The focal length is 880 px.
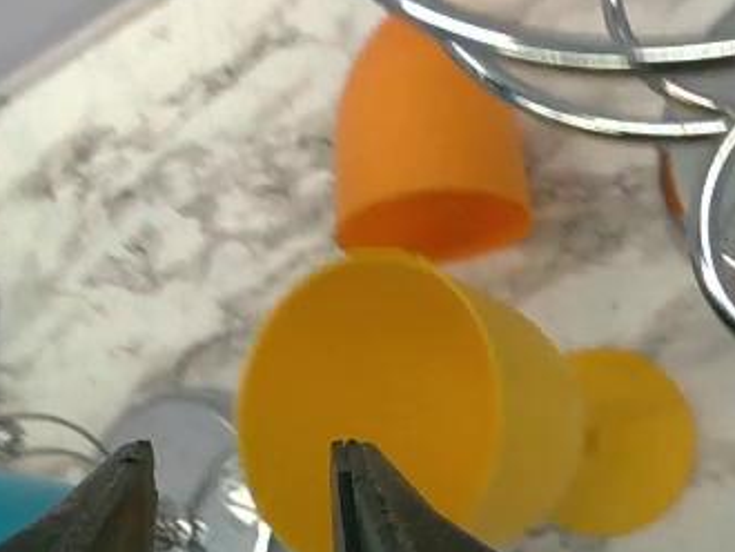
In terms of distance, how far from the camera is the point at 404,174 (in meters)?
0.335

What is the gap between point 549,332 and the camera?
38.1 cm

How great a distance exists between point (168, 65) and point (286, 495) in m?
0.378

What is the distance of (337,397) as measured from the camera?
25.8 centimetres

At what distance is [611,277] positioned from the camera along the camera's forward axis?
373 millimetres

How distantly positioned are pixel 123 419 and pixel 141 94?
0.208m

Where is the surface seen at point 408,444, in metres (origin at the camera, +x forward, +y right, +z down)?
(0.259, 0.012, 0.050)

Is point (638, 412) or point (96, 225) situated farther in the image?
point (96, 225)

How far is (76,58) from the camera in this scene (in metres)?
0.596

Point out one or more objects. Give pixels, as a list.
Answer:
- yellow wine glass (406, 403)
- orange glass (430, 145)

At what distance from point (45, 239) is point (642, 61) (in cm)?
50.8

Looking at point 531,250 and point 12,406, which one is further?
point 12,406

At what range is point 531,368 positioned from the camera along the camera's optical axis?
0.235 metres

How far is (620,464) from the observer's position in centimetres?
34.8

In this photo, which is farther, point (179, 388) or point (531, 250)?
point (179, 388)

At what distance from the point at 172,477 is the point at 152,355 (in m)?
0.084

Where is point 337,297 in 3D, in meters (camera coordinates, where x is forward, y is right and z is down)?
(0.246, -0.009, 0.006)

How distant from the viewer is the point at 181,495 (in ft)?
1.432
